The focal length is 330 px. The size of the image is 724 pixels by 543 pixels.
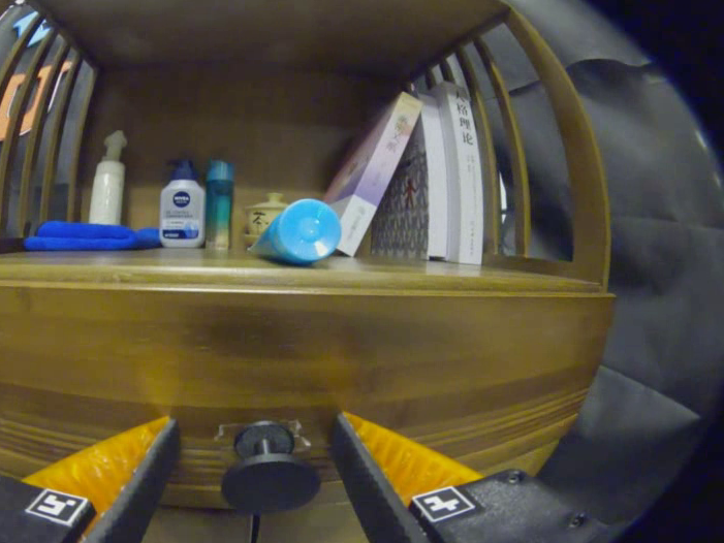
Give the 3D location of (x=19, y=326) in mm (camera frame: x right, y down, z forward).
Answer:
(-141, 25, 81)

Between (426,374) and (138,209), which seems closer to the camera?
(426,374)

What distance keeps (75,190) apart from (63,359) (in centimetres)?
43.1

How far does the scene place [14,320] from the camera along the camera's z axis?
0.262 feet

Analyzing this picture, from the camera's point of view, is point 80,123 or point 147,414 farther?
point 80,123

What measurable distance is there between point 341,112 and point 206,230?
0.327m

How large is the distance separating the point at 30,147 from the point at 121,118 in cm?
20.4

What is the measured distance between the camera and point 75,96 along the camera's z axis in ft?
0.975

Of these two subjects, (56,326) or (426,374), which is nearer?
(56,326)

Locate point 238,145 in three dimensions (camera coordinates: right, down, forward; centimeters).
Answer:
(-17.6, -23.0, 45.6)

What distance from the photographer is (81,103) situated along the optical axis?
31.0cm

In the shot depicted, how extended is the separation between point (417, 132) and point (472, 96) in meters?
0.111

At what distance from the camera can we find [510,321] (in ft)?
0.559

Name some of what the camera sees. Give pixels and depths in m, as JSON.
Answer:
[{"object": "round black drawer knob", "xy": [270, 474], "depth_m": 0.096}]

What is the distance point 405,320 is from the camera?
5.66 inches

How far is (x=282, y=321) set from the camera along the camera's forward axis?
0.124 metres

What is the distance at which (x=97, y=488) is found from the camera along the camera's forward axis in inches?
2.07

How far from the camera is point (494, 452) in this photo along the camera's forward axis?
7.48 inches
